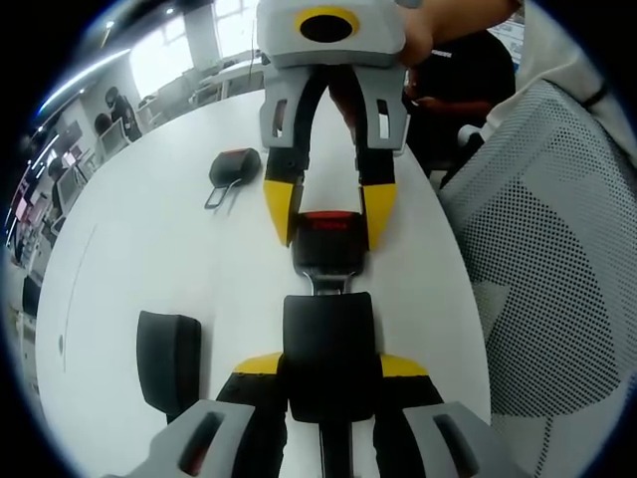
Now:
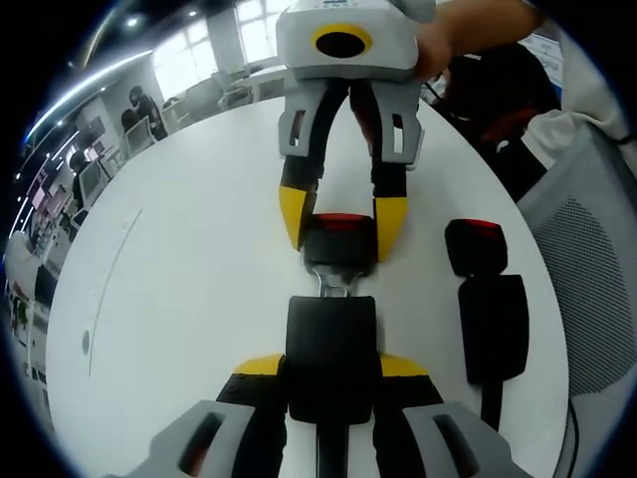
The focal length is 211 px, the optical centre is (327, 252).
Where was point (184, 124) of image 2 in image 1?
[157, 124]
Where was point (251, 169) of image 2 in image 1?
[165, 181]
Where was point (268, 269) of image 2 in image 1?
[151, 273]
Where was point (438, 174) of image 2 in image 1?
[327, 165]
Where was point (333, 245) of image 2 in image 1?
moved
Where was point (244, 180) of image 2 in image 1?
[158, 193]
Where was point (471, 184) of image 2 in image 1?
hidden
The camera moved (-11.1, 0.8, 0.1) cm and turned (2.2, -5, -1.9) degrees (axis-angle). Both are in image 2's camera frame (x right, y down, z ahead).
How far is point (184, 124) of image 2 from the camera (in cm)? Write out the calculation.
Same point in image 1: (157, 124)
Lens distortion: too large to triangulate
Depth by eye ≈ 174.3 cm
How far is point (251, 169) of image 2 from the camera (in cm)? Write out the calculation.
Same point in image 1: (165, 181)
Lens distortion: too large to triangulate
Depth by eye ≈ 25.1 cm
